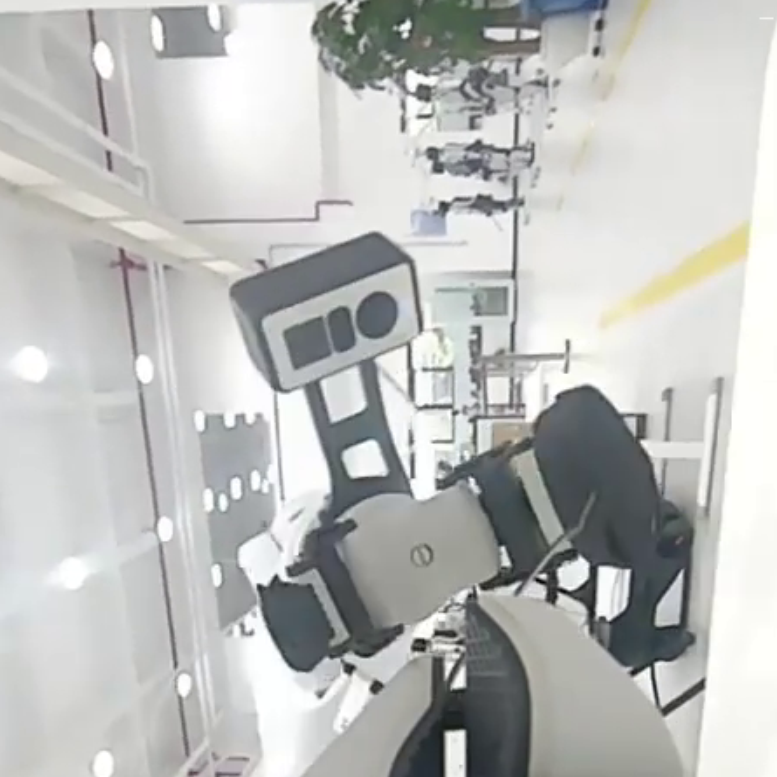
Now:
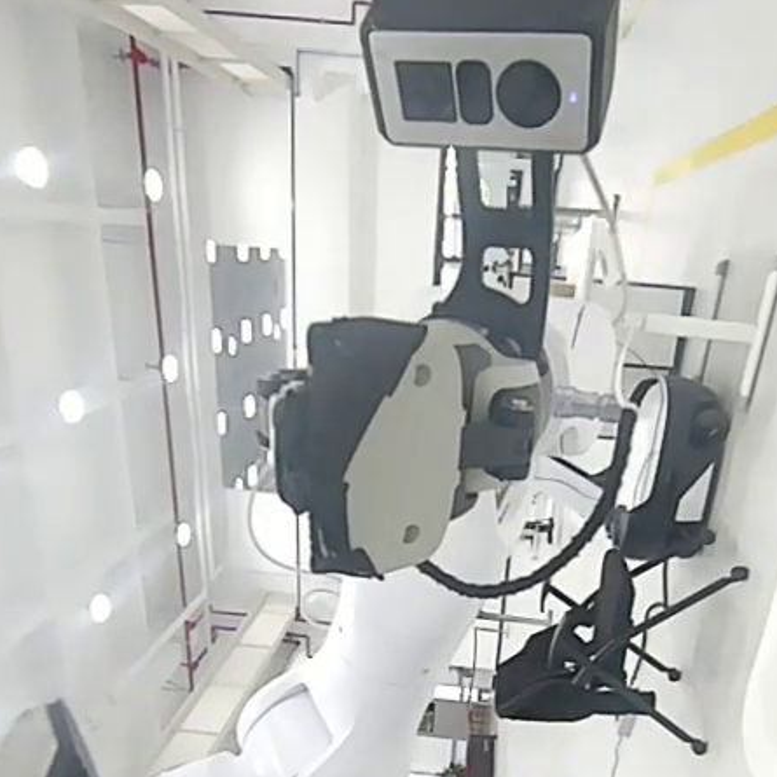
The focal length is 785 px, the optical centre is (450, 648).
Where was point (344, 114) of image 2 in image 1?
hidden
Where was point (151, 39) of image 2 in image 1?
[137, 248]
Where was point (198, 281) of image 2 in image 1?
[188, 449]
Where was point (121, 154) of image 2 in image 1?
[114, 346]
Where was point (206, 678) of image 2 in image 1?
out of view
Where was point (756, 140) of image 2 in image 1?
[681, 285]
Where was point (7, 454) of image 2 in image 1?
[9, 623]
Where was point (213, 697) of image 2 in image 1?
out of view
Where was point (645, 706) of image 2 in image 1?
out of view
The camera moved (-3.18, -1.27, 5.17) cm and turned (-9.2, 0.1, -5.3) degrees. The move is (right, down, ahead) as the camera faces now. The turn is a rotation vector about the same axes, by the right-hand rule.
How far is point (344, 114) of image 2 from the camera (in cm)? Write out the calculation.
In image 1: hidden, so can't triangulate
Depth ≈ 607.3 cm
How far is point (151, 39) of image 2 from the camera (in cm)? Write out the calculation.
In image 1: (137, 248)
Lens distortion: small
With the camera's turn undone = (137, 248) rotated by (9.2, -0.1, 5.3) degrees = (150, 41)
Disparity in y = 41 − 39 = 2 px, too small to triangulate
Depth ≈ 570.6 cm
